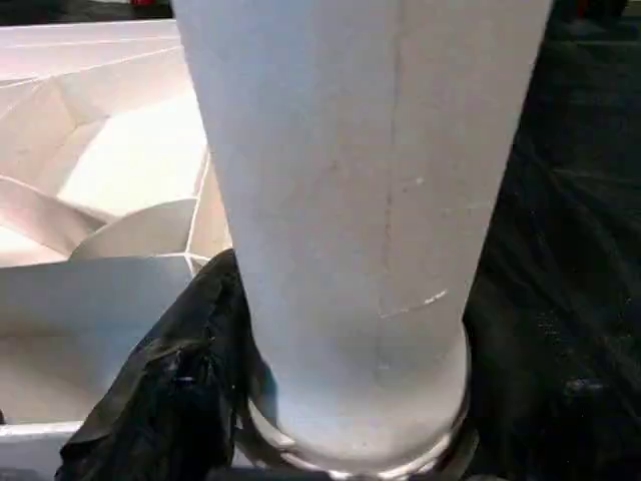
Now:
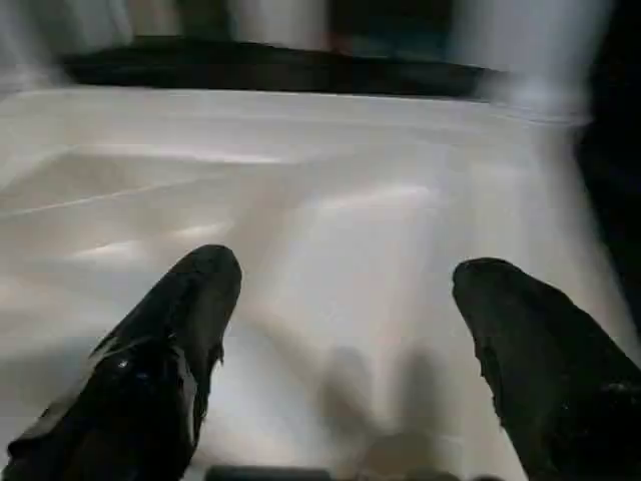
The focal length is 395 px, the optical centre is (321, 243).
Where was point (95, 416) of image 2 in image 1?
on the gripper
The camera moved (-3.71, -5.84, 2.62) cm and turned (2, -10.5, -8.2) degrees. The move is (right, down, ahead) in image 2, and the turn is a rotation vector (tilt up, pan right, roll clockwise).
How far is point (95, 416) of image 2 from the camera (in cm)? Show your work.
Match in image 1: it moves with the camera, so can't triangulate
Estimated depth ≈ 4.9 cm
